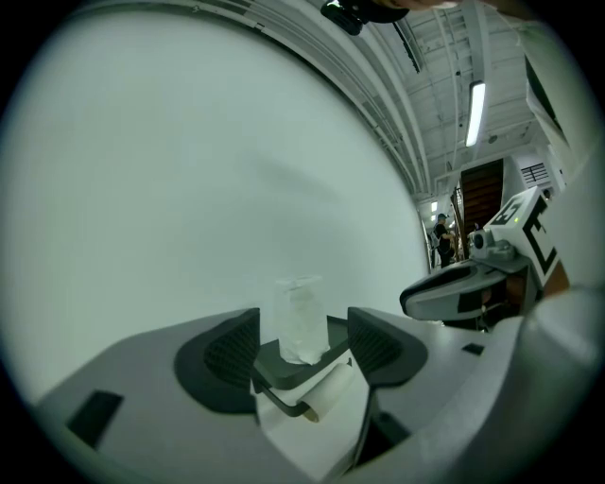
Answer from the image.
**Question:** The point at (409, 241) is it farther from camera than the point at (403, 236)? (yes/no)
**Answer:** Yes

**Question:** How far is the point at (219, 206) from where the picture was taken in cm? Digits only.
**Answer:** 19.2

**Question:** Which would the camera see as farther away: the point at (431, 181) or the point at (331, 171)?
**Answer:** point at (431, 181)

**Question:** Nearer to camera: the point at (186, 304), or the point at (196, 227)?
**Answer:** point at (186, 304)

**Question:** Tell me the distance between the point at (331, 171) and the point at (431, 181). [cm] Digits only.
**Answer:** 325.8

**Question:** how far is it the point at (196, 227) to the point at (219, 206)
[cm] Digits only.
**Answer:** 4.7

